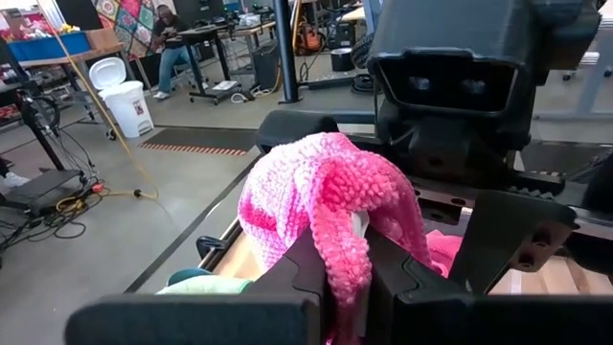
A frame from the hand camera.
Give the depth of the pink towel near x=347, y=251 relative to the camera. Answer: 3.0 inches
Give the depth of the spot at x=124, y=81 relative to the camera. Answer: 152.1 inches
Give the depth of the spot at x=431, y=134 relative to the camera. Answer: 5.0 inches
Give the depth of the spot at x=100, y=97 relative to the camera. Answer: 143.1 inches
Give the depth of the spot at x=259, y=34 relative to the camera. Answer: 192.9 inches
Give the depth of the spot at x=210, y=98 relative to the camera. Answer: 187.4 inches
